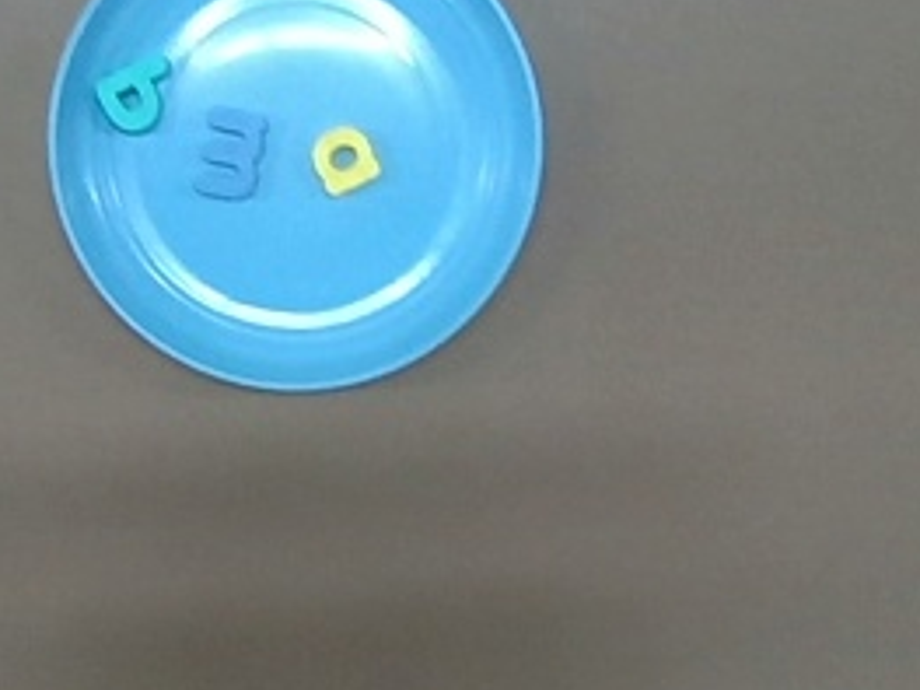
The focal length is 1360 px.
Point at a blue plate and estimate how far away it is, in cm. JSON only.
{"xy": [295, 145], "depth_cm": 56.2}
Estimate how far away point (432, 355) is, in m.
0.58
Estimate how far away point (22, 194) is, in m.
0.57
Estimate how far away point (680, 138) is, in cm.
56.9
